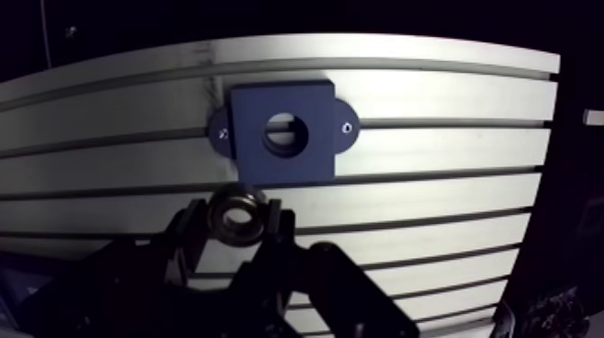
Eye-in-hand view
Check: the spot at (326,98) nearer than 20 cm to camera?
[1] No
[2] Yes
[1]
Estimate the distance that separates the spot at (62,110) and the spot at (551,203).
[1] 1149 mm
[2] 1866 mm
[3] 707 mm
[2]
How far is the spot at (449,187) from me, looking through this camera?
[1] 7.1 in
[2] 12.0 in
[2]
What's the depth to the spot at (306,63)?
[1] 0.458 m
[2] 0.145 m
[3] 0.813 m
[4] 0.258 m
[4]
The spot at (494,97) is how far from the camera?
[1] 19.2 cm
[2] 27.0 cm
[2]
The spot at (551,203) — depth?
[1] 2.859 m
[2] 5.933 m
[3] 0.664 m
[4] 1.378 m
[4]
